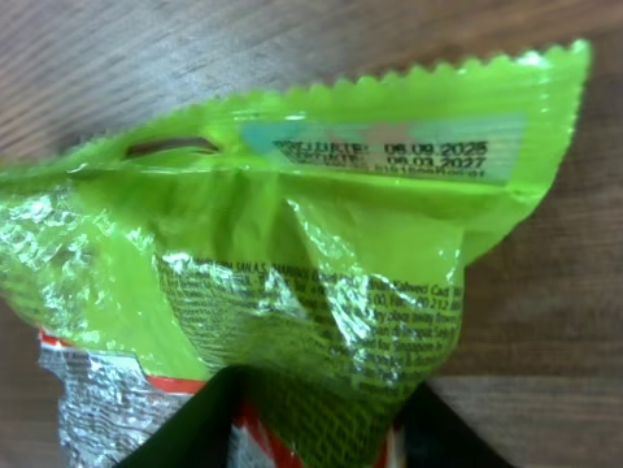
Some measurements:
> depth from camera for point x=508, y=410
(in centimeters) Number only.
9.6
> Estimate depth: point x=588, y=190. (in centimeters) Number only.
7.3
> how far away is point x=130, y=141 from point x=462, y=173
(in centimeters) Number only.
8.2
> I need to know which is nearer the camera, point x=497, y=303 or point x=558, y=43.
point x=558, y=43
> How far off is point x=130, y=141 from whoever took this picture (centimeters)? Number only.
10.8
